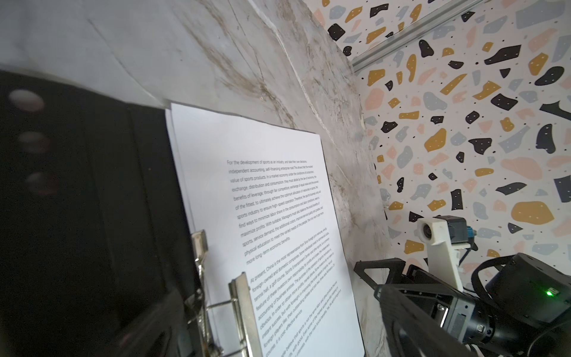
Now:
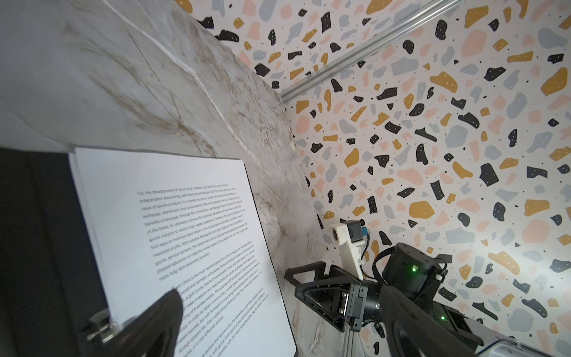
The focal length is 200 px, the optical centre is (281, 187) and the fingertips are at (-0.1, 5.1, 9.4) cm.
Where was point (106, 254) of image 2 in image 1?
[199, 229]
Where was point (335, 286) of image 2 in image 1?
[429, 295]
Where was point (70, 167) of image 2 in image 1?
[166, 125]
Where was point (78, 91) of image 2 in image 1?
[172, 39]
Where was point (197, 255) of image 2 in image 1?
[279, 239]
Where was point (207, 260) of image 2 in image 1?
[288, 245]
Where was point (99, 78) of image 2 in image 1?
[190, 25]
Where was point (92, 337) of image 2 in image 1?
[190, 322]
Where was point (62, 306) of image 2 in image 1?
[161, 284]
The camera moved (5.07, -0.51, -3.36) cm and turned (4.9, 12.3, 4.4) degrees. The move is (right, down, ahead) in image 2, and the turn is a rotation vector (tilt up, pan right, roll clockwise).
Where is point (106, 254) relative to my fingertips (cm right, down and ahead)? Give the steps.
Same point in image 1: (199, 229)
Lens distortion: small
With the camera's turn undone = (199, 229) rotated by (-4.9, -12.3, -4.4) degrees = (145, 263)
Parallax in x = 145 − 106 = 39 px
Pixels from centre = 145 − 281 = -136 px
Depth = (focal length × move right − pixels from centre × move ahead) / parallax = (200 × 5.07 − (-136) × (-3.36)) / 39 = (1014 − 456.96) / 39 = 557.04 / 39 = 14.3 cm
Right of the camera ≈ -12.6 cm
Down from the camera ≈ 4.5 cm
From the fingertips = (right, down, depth) − fingertips = (-12.6, 4.5, 14.3) − (-0.1, 5.1, 9.4) = (-12.5, -0.6, 4.9) cm
Is that point where the fingertips would close? no
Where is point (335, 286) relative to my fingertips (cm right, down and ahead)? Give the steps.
Same point in image 1: (429, 295)
Lens distortion: small
With the camera's turn undone = (429, 295) rotated by (-4.9, -12.3, -4.4) degrees = (383, 293)
Parallax in x = 383 − 335 = 48 px
Pixels from centre = 383 − 281 = 102 px
Depth = (focal length × move right − pixels from centre × move ahead) / parallax = (200 × 5.07 − 102 × (-3.36)) / 48 = (1014 − (-342.72)) / 48 = 1356.72 / 48 = 28.3 cm
Right of the camera ≈ 7.8 cm
Down from the camera ≈ 13.1 cm
From the fingertips = (right, down, depth) − fingertips = (7.8, 13.1, 28.3) − (-0.1, 5.1, 9.4) = (7.9, 8.0, 18.9) cm
Is that point where the fingertips would close? no
